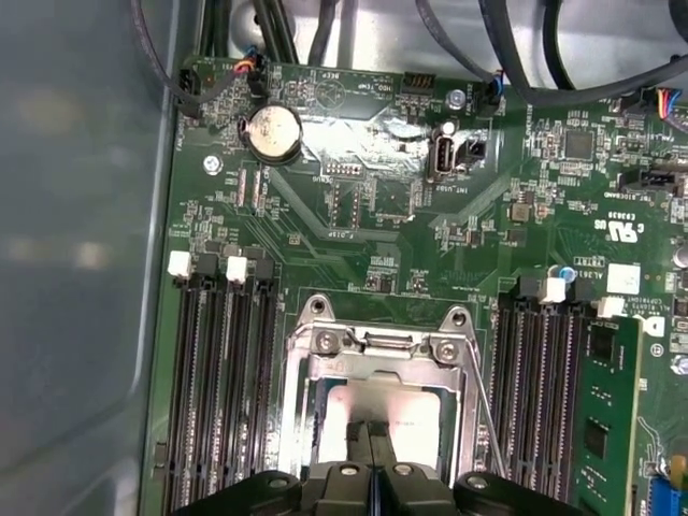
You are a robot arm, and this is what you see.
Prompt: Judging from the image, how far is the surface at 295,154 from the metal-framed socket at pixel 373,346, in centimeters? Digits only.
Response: 8.2

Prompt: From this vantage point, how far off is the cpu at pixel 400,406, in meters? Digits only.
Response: 0.161

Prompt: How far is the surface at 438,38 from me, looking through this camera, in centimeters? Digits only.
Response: 12.5

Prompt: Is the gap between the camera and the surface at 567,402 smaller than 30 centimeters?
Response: yes

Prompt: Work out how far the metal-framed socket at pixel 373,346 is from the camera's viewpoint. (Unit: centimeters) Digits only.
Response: 16.3

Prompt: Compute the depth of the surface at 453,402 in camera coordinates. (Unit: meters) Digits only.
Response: 0.164

